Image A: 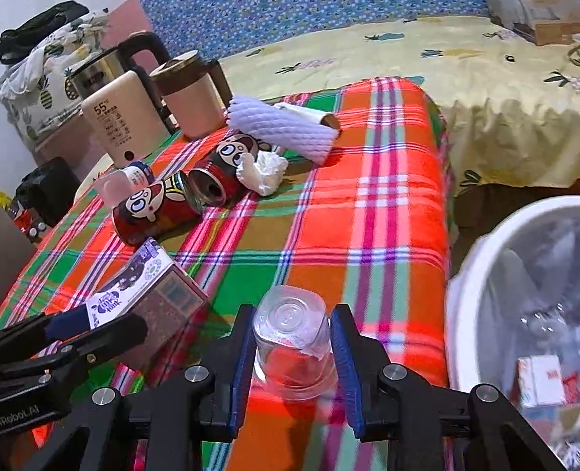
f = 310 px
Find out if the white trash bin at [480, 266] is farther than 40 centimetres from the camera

no

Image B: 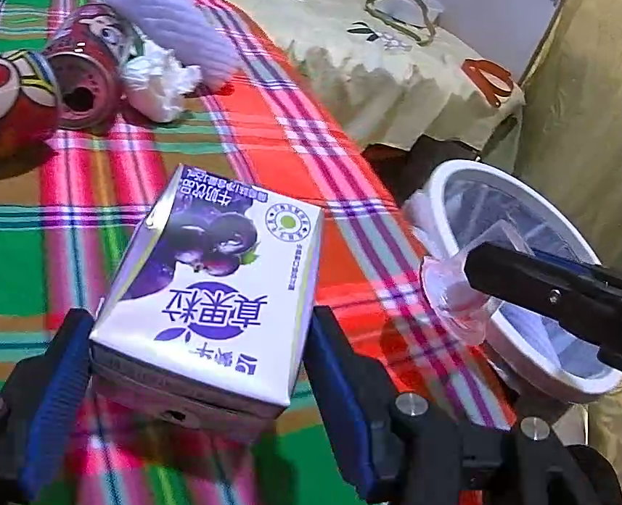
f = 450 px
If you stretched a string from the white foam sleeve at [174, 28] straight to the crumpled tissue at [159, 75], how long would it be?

4.4 centimetres

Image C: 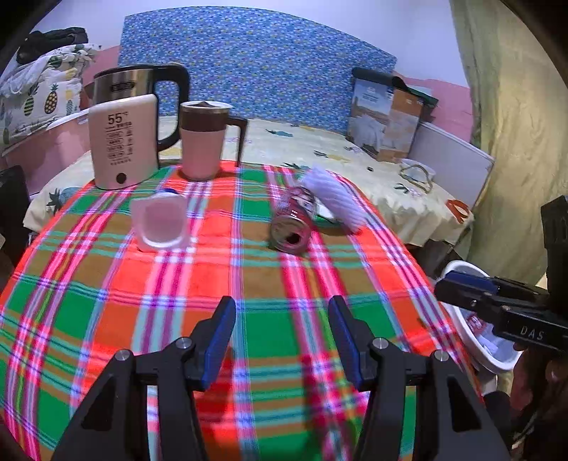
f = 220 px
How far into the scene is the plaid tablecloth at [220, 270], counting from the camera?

21.1 centimetres

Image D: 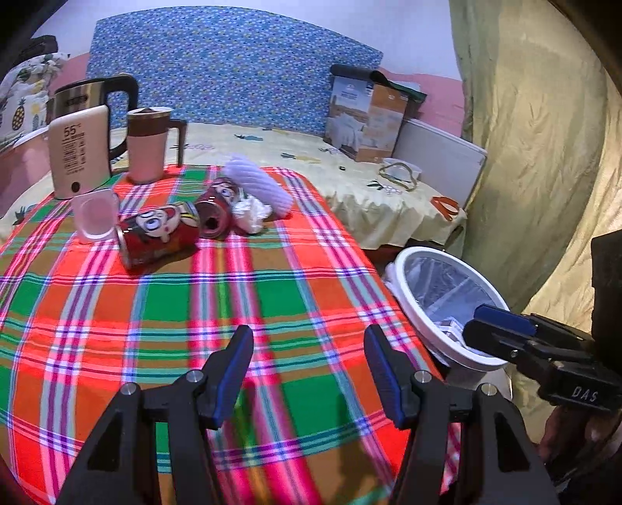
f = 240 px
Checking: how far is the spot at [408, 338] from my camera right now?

21.7 centimetres

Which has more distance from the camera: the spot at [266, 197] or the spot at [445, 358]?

the spot at [266, 197]

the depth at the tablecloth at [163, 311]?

17.3 centimetres

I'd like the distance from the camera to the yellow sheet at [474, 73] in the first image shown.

53.7 centimetres

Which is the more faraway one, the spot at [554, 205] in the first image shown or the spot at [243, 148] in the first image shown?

the spot at [243, 148] in the first image shown

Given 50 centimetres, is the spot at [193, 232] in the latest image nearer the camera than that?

yes

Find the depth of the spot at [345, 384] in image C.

14.2 centimetres

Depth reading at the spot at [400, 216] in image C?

68.3 centimetres

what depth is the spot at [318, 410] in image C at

12.4 centimetres

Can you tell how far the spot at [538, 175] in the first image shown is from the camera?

47.8 centimetres

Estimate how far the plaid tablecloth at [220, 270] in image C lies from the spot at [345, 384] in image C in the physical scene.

15.6 centimetres

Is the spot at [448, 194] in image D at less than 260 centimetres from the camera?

yes

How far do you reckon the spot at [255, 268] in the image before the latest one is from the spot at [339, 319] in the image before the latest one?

13.9 centimetres

